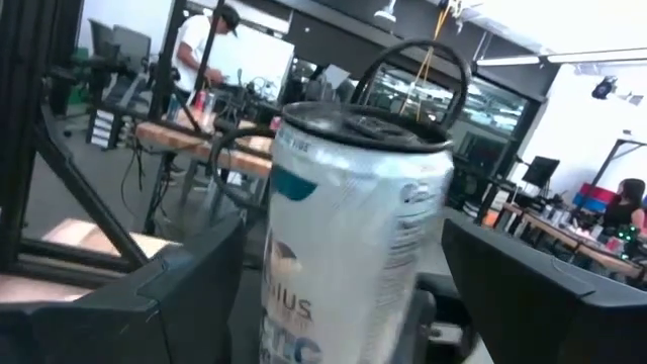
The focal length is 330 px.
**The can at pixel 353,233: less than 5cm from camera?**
No

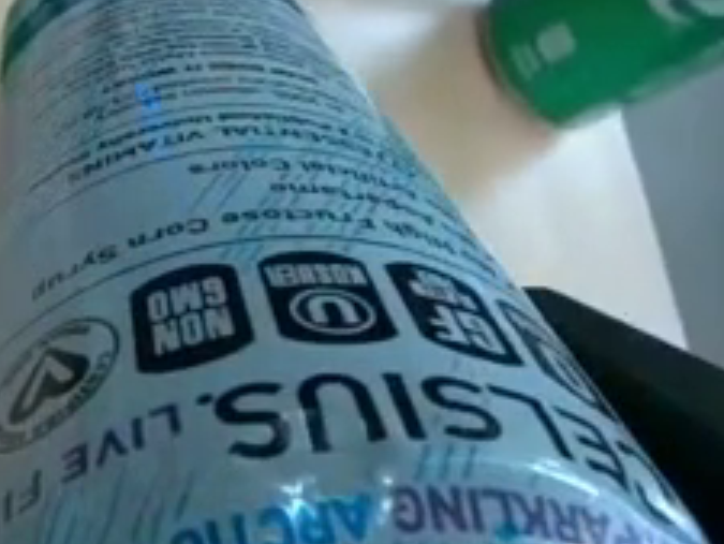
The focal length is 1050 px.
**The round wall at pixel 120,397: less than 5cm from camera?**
No

